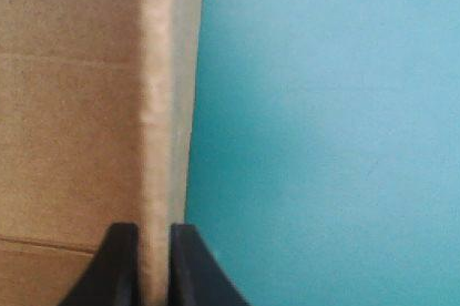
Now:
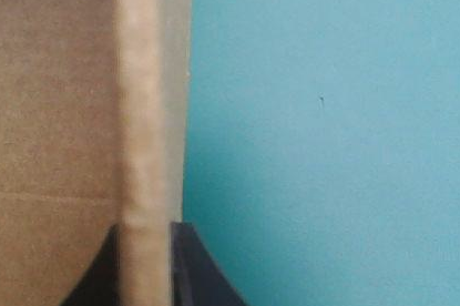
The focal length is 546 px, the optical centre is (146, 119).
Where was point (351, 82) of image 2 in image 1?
out of view
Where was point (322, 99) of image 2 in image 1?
out of view
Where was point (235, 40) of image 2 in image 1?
out of view
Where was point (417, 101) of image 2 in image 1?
out of view
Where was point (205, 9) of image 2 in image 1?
out of view
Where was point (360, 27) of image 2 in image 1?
out of view
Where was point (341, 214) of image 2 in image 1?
out of view
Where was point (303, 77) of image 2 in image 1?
out of view
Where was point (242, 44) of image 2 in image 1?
out of view
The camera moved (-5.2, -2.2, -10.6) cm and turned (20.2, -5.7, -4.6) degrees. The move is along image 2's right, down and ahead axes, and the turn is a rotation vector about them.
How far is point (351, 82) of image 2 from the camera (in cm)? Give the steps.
Same point in image 1: out of view, so can't triangulate
Depth by eye ~ 32.4 cm
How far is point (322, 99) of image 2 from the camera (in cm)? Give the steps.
Same point in image 1: out of view, so can't triangulate
Depth by eye ~ 32.6 cm
